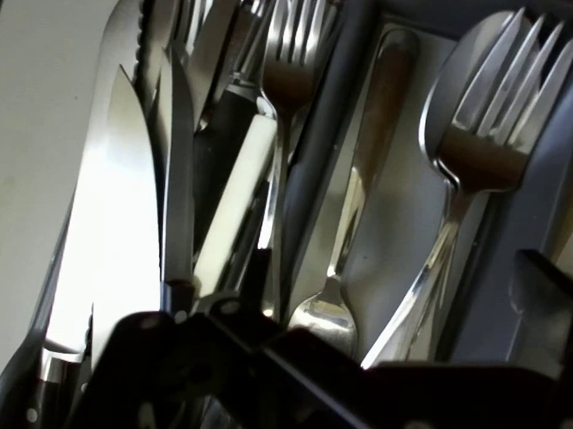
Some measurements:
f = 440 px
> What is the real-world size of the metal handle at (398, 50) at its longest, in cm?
approximately 13.5 cm
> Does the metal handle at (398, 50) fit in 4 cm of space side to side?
yes
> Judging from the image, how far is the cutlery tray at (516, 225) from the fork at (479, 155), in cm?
approximately 3.8 cm
